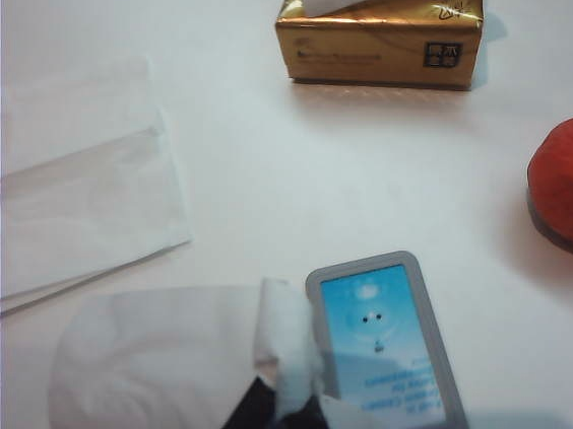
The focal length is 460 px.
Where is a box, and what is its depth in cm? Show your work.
Location: (414, 36)
Endpoints: (276, 33), (482, 28)
Span in pixels = √((482 - 276)² + (33 - 28)²) = 206 px
Physical span ≈ 13.2 cm
Depth = focal length · physical span / span in pixels = 460 · 13.2 / 206 = 29.5 cm
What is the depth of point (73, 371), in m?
0.146
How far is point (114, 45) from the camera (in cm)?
39.6
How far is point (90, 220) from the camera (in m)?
0.303
